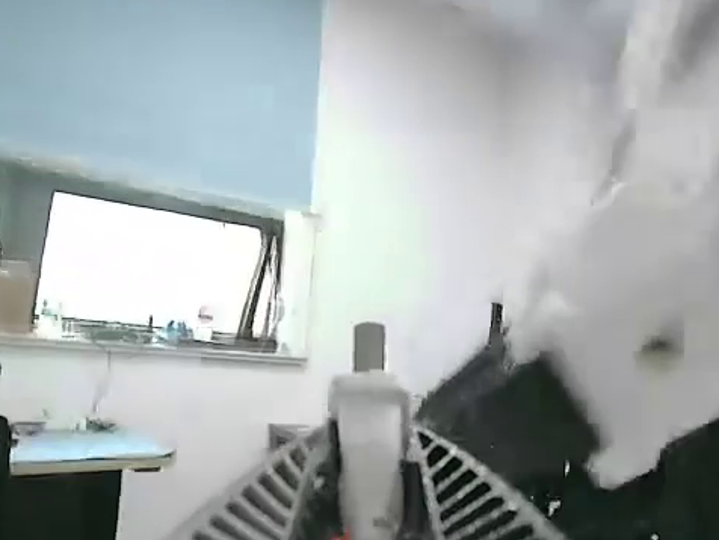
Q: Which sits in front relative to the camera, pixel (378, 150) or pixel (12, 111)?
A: Pixel (12, 111).
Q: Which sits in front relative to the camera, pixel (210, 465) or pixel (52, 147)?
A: Pixel (52, 147).
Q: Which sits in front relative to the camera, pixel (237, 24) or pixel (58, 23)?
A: Pixel (58, 23).
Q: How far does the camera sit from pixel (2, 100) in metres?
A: About 1.76 m.
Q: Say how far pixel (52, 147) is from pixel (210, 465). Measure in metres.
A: About 1.03 m.
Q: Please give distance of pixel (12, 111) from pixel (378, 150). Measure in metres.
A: About 1.22 m.
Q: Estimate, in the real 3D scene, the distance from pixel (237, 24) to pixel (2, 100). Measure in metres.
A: About 0.74 m.
